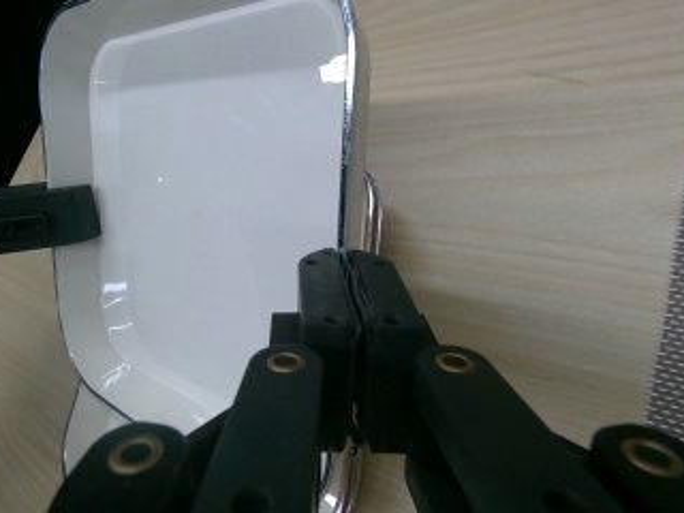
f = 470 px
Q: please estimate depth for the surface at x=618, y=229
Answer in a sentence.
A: Seen from the camera, the surface at x=618, y=229 lies at a depth of 15.4 cm.
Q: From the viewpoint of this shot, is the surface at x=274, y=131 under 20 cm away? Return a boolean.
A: True
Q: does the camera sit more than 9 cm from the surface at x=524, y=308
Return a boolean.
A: True
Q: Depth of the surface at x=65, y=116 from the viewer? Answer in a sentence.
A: Along the camera's viewing axis, the surface at x=65, y=116 is 18.6 cm out.
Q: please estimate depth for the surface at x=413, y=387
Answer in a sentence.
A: Seen from the camera, the surface at x=413, y=387 lies at a depth of 7.3 cm.
